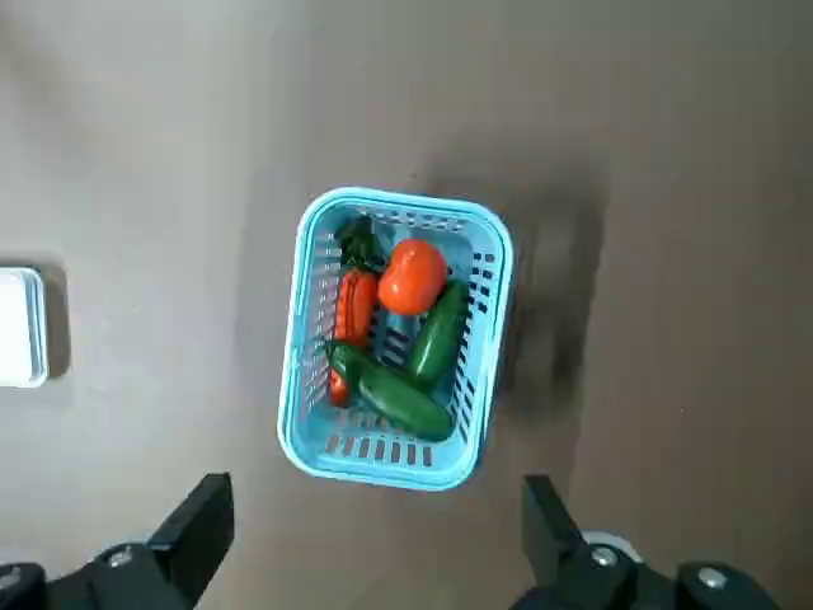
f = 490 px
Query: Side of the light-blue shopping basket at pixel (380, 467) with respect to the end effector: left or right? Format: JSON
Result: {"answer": "left"}
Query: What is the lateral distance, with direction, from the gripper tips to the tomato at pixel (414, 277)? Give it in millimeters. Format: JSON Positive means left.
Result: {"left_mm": -14}
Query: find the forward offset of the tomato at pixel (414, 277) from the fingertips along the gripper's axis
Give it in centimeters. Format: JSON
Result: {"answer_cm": 37.8}
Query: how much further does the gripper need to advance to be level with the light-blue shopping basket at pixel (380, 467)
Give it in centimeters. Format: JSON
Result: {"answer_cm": 30.8}
